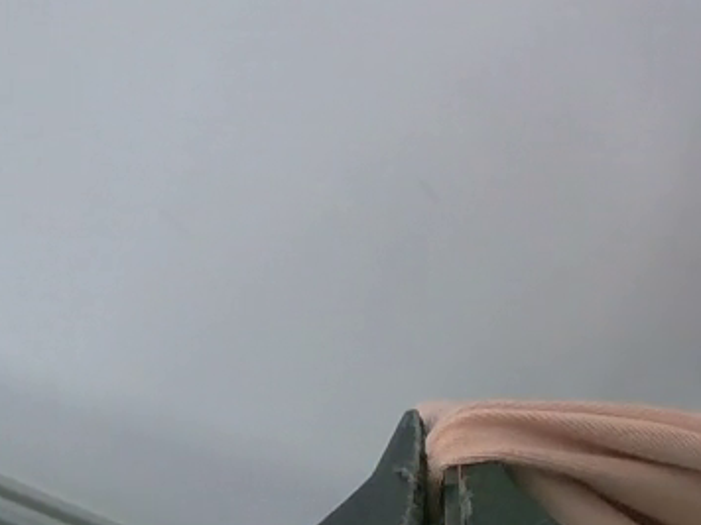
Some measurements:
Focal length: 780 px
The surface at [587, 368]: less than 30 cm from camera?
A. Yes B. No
B.
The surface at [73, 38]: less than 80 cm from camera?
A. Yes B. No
A.
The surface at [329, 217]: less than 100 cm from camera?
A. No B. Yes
B.
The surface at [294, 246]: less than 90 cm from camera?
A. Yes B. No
A.
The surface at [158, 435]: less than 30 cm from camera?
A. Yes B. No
B.
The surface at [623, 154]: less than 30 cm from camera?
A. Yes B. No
B.
